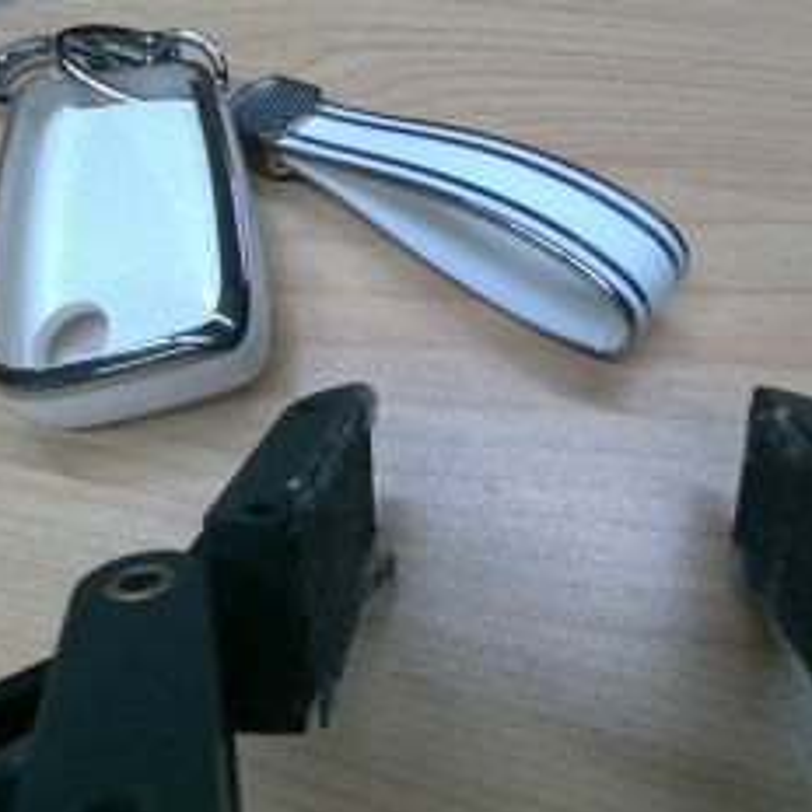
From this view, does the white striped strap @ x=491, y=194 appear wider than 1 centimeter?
yes
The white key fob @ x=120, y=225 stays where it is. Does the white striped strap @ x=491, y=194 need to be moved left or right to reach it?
left
